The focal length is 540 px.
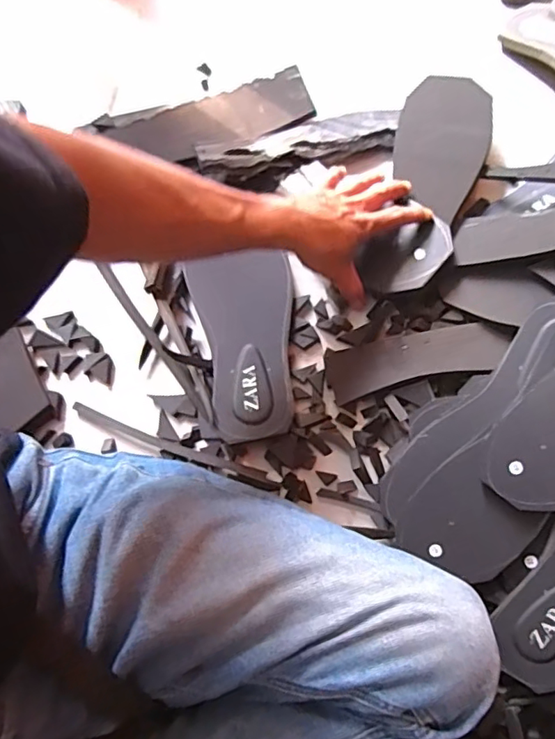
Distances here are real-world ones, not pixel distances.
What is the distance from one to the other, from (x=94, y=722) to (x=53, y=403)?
311mm

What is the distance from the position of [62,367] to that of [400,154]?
42.2cm

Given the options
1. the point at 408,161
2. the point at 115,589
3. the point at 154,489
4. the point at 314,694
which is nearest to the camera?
the point at 314,694

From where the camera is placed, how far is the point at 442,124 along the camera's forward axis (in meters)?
0.603

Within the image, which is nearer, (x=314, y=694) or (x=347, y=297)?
(x=314, y=694)

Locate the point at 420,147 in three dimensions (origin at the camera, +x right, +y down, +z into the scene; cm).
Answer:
(15.6, -23.1, 60.4)

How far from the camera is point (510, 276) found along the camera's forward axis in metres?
0.518

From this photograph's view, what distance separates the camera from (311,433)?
0.532m

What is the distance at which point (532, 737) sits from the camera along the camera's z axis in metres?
0.384

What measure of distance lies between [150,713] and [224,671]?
93 millimetres

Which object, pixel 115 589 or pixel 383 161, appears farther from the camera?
pixel 383 161

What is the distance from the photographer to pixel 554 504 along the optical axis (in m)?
0.409

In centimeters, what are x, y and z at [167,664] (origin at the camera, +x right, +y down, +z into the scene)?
(-7.9, 21.4, 37.5)

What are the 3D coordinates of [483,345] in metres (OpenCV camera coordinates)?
(0.201, -0.022, 0.511)

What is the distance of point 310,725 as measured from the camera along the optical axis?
0.350 meters

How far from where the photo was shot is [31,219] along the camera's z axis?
0.298 metres

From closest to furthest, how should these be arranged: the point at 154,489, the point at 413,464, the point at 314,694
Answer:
the point at 314,694 < the point at 154,489 < the point at 413,464

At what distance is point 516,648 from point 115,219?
44.1cm

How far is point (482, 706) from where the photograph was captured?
32.3 centimetres

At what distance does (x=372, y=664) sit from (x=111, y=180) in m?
0.356

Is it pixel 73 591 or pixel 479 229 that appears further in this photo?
pixel 479 229

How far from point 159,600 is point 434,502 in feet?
0.794

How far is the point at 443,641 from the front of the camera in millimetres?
323
